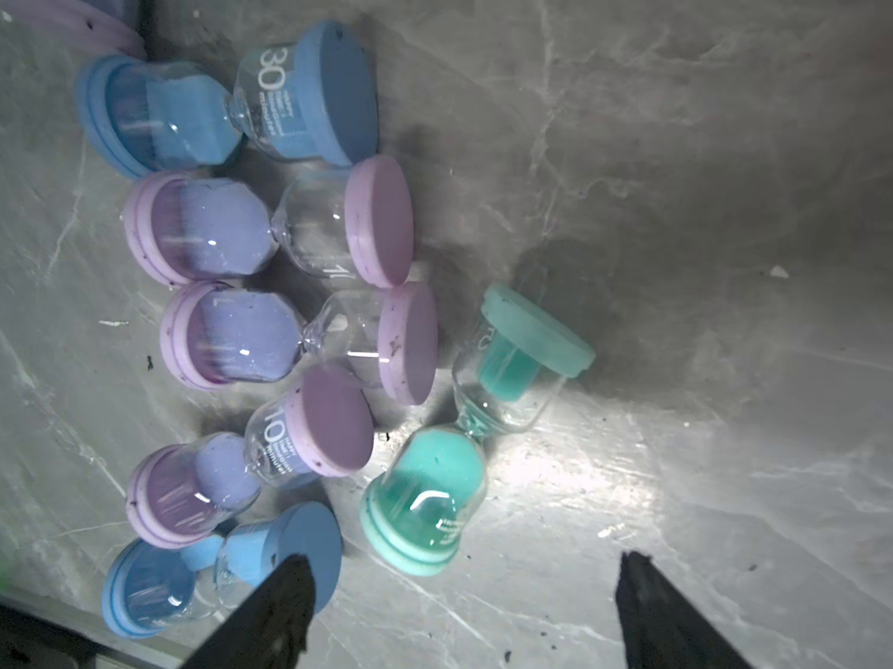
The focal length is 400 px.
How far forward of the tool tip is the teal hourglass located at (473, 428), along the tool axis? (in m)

The teal hourglass located at (473, 428) is 0.063m ahead.

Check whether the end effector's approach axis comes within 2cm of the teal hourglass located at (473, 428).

Yes

